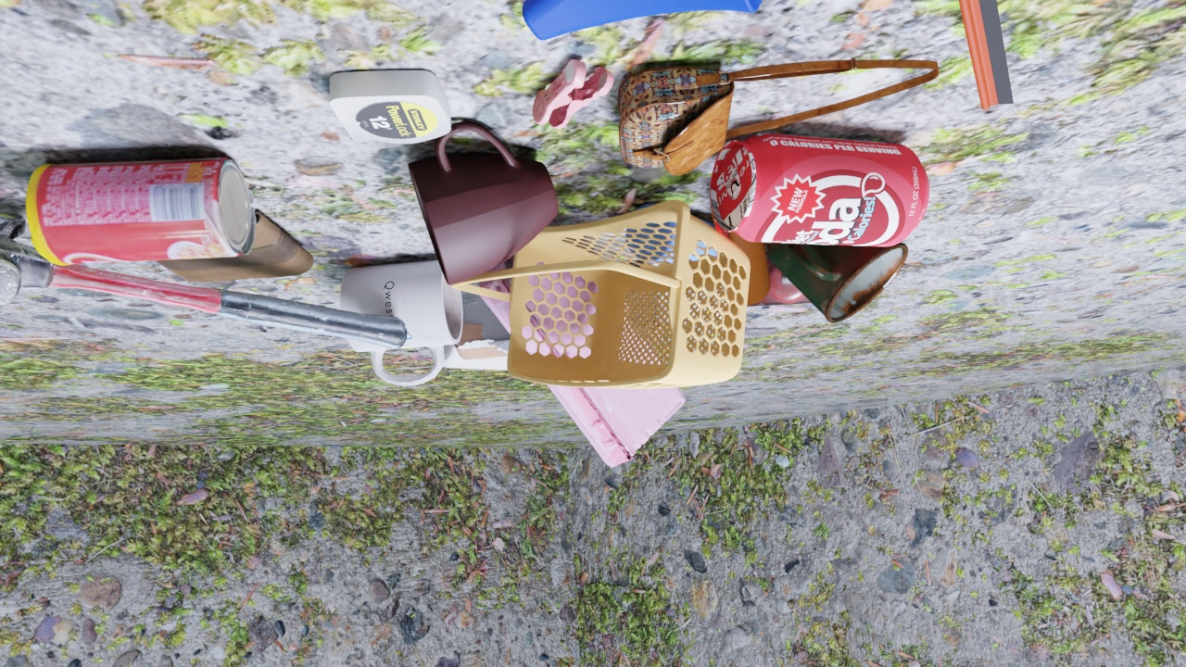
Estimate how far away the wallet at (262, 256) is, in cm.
71.6
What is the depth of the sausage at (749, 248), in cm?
71.9
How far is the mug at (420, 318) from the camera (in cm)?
82.9
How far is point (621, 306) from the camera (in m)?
0.570
